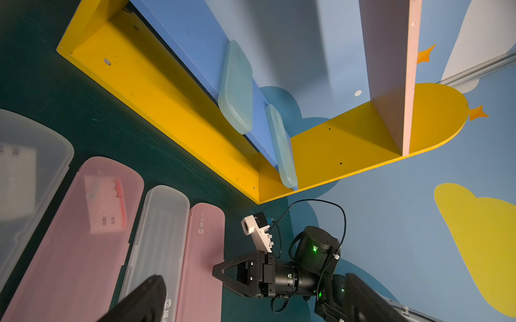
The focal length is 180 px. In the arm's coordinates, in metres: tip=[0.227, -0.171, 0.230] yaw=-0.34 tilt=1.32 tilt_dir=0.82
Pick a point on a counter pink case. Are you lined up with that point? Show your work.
Counter pink case: at (65, 290)
Where the gripper would land if lowered vertically: (84, 296)
Error right in the picture ~ -0.018 m
Error up in the picture ~ 0.004 m
Picture right, in the arm's axes = (cos(yaw), sin(yaw)) = (cos(-0.34), sin(-0.34)) = (0.943, -0.333)
Picture up, in the arm's axes = (-sin(yaw), cos(yaw)) = (0.333, 0.943)
Move = error right * picture right + error up * picture up = -0.018 * (0.943, -0.333) + 0.004 * (0.333, 0.943) = (-0.016, 0.010) m
Target = tip + move = (0.227, -0.171) + (-0.016, 0.010) = (0.211, -0.161) m
Length of the move = sqrt((-0.016)**2 + 0.010**2) = 0.019 m
Lined up (within 0.02 m)? 0.019 < 0.02, so yes
